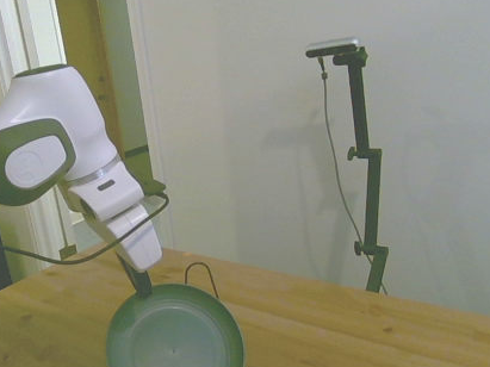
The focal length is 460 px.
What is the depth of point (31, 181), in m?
0.492
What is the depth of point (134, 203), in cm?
54.7
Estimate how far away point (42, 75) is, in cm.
51.2
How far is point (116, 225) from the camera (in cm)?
53.9
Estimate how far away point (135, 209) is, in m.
0.552
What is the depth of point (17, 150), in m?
0.478
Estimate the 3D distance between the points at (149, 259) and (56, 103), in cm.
21.1
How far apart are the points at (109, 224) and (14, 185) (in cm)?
11.5
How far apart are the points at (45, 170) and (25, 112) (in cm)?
6.7
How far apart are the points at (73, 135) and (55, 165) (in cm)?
4.7
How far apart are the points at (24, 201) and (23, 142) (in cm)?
6.7
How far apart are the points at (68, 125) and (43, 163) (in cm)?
5.8
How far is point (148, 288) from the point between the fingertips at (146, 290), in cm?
1.0
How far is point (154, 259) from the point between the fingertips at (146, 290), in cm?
14.3
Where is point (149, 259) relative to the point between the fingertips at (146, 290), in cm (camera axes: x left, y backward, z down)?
-1.4, 12.9, -6.7
